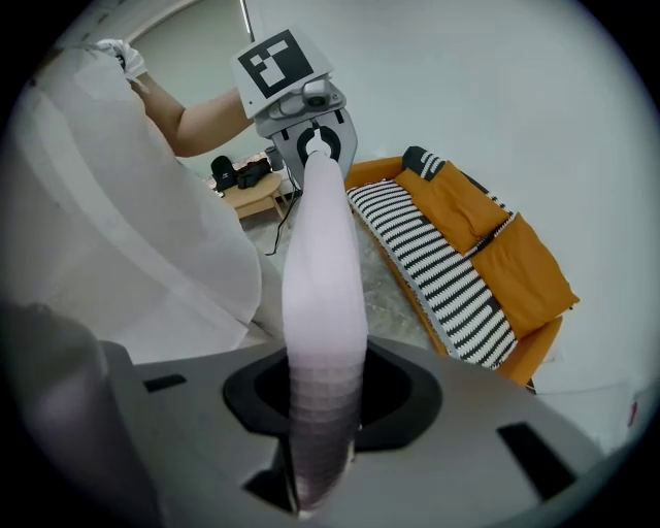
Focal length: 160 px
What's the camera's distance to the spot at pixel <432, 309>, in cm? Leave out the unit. 57.3
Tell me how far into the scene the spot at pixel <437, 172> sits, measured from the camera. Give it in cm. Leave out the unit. 80.8
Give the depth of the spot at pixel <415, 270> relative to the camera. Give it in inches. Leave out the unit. 26.7
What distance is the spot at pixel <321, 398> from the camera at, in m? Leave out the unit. 0.066
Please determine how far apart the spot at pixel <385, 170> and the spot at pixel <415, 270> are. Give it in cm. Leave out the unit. 83.0
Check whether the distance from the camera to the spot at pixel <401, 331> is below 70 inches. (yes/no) Yes.
